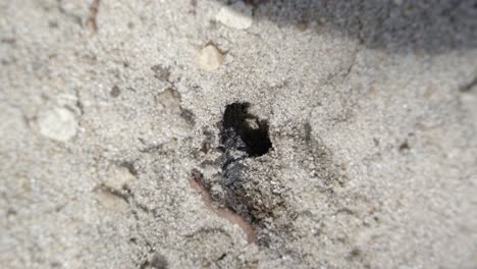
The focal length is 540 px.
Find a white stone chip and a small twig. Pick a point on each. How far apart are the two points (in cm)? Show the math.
White stone chip: pixel (58, 123), depth: about 10.0 cm
Small twig: pixel (222, 210), depth: about 10.5 cm
Gap in the image plane: about 3.4 cm
Depth gap = 10.5 - 10.0 = 0.5 cm
Distance = sqrt(gap in the image plane^2 + depth gap^2) = sqrt(3.4^2 + 0.5^2) = 3.4 cm
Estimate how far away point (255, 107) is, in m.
0.109
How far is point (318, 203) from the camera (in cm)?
10.4
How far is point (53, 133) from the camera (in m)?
0.100
